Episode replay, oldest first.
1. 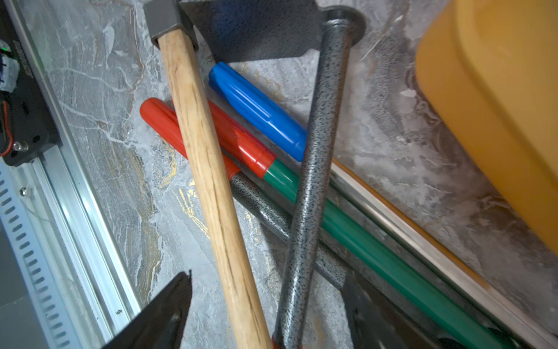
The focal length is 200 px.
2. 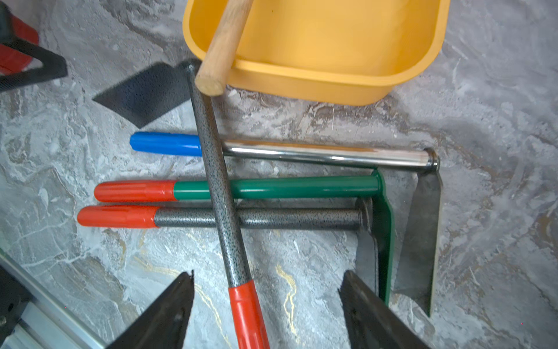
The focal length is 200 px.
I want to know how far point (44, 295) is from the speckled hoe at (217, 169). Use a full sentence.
Point (44, 295) and the speckled hoe at (217, 169) sit about 29.5cm from each other.
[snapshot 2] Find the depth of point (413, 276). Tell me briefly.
Point (413, 276) appears at a camera distance of 18.5cm.
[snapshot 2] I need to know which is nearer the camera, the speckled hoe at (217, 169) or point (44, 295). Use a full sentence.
For the speckled hoe at (217, 169) versus point (44, 295), closer to the camera is the speckled hoe at (217, 169).
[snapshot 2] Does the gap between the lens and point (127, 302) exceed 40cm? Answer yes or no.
No.
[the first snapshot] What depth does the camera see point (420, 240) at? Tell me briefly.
Point (420, 240) sits 16.0cm from the camera.
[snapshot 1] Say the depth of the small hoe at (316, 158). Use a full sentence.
From where the picture was taken, the small hoe at (316, 158) is about 14.0cm away.
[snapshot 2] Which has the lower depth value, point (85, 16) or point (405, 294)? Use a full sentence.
Comparing how far point (85, 16) and point (405, 294) are from the camera, the nearer is point (405, 294).
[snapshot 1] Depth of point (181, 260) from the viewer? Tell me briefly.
The camera depth at point (181, 260) is 20.9cm.
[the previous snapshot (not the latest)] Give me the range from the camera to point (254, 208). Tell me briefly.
The camera's distance to point (254, 208) comes out to 17.0cm.
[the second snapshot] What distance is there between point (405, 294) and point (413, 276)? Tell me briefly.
The distance of point (405, 294) from point (413, 276) is about 2.2cm.
